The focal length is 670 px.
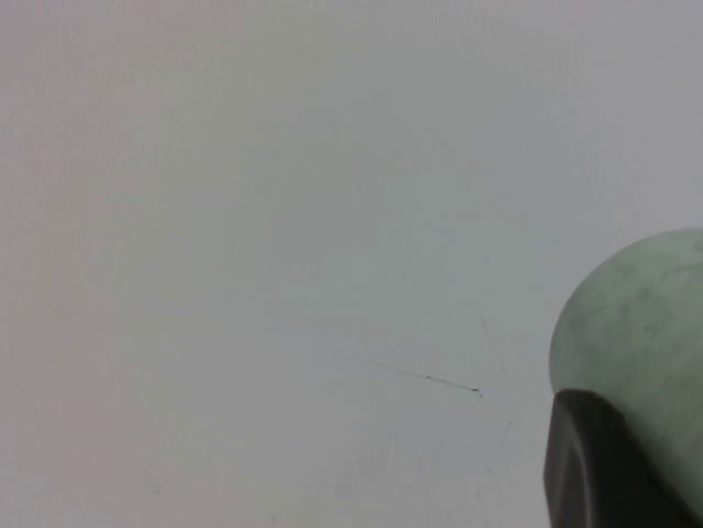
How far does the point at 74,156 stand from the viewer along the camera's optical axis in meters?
0.460

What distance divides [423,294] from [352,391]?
0.096 m

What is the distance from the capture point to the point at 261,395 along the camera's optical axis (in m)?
0.506

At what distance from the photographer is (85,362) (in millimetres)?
463

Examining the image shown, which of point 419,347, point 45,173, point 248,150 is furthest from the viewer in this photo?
point 419,347

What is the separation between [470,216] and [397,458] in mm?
205

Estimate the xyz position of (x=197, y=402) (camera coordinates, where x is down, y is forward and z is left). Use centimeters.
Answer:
(9.6, 48.9, 11.4)

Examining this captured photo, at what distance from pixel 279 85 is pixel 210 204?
0.337ft

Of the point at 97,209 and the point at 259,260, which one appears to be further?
the point at 259,260

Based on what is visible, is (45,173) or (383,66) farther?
(383,66)

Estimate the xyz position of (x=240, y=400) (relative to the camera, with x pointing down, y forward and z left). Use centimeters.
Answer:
(9.7, 50.1, 8.5)

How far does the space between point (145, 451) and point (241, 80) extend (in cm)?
27.4

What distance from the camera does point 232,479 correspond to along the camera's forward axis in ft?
1.625

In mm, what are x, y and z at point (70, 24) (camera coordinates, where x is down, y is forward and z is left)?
(-166, 454, 190)

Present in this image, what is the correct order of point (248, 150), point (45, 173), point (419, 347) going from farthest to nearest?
point (419, 347)
point (248, 150)
point (45, 173)

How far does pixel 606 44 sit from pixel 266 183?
12.41 inches

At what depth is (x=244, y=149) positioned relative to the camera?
493mm

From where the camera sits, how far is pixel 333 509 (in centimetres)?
52.2

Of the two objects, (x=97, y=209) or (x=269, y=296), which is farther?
(x=269, y=296)

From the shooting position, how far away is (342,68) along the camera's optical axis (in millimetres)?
512

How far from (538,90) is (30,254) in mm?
410

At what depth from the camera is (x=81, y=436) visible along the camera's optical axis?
460mm

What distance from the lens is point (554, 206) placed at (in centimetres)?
56.8
